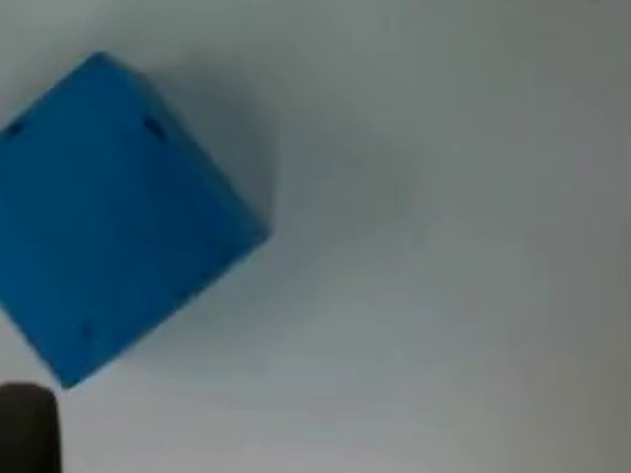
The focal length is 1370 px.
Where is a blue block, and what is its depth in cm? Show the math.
Position in the image: (93, 218)
Endpoints: (13, 122), (170, 313)
Apparent size = sqrt((170 - 13)**2 + (313 - 122)**2) = 247 px
True size ~ 5.0 cm
Distance from the camera = focal length * true size / apparent size = 1370 * 5.0 / 247 = 27.7 cm
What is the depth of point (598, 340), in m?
0.298
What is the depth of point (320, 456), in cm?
30.7
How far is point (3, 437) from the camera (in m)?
0.103
